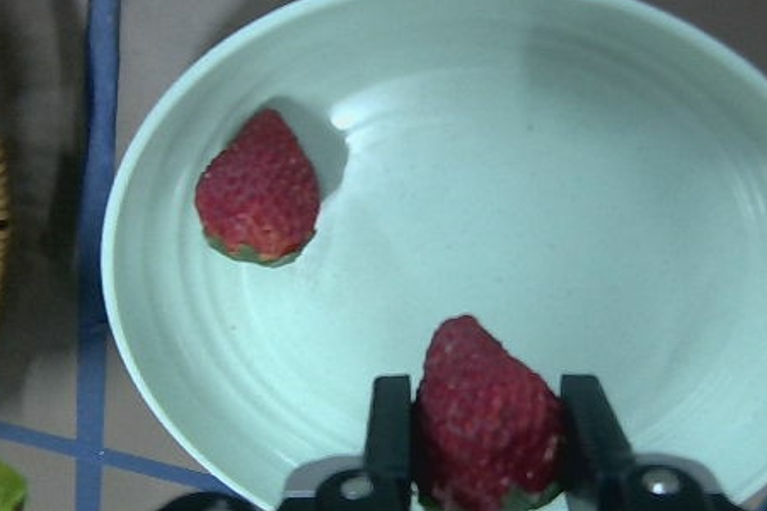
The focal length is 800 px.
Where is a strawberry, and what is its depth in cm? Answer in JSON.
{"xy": [256, 195], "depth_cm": 19.0}
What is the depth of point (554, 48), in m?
0.180
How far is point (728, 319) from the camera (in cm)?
22.1
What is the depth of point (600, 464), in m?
0.120
